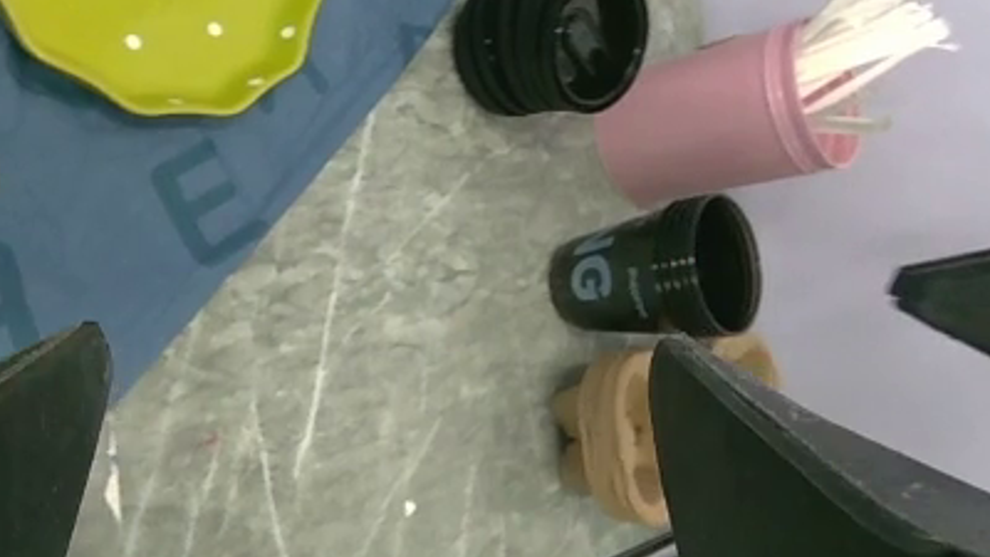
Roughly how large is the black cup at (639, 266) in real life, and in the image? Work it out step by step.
Real size ≈ 13.5 cm
Endpoints: (550, 266), (758, 266)
Size in pixels = 758 - 550 = 208 px
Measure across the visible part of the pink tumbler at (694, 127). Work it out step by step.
Real size ≈ 15.2 cm
Endpoints: (600, 152), (801, 99)
Size in pixels = √((801 - 600)² + (152 - 99)²) = 208 px
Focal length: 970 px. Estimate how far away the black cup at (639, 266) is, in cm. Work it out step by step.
Distance from the camera = focal length × real size / size in pixels = 970 × 13.5 / 208 = 63.0 cm
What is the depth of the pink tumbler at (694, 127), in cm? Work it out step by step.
Distance from the camera = focal length × real size / size in pixels = 970 × 15.2 / 208 = 70.9 cm
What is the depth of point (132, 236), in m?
0.44
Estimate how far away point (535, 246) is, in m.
0.66
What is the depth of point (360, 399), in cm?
53.0
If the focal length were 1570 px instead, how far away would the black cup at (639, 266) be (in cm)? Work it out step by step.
Distance from the camera = focal length × real size / size in pixels = 1570 × 13.5 / 208 = 101.9 cm
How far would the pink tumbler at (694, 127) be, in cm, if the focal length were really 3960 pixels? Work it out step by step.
Distance from the camera = focal length × real size / size in pixels = 3960 × 15.2 / 208 = 289.4 cm
